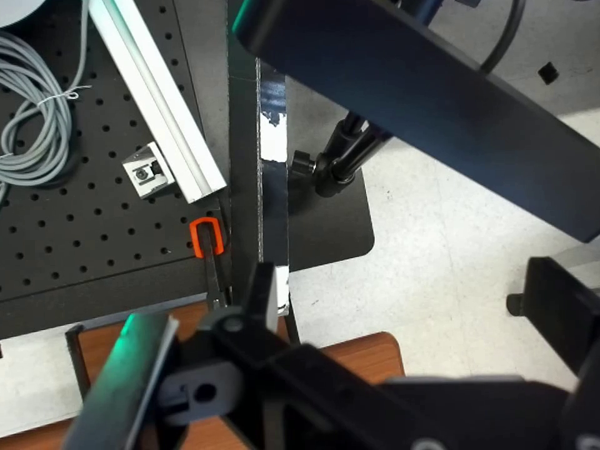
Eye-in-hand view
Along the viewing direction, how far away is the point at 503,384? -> Its depth is about 9.3 cm.
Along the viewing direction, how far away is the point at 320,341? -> Its depth is about 129.4 cm.
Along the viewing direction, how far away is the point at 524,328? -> Its depth is about 137.0 cm.
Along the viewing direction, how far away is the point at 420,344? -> Its depth is about 133.2 cm.
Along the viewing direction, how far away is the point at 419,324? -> Its depth is about 132.8 cm.
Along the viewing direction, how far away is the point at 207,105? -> Its depth is about 46.9 cm.
